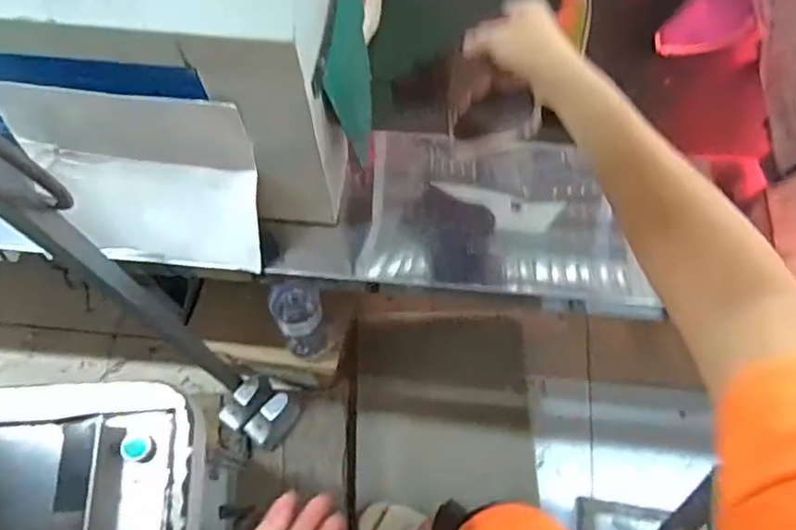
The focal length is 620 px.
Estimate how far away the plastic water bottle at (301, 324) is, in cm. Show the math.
Endpoints: (290, 279), (305, 359)
Physical span ≈ 15.0 cm
Span in pixels = √((305 - 290)² + (359 - 279)²) = 81 px
Distance = focal length × physical span / span in pixels = 620 × 15.0 / 81 = 114.8 cm
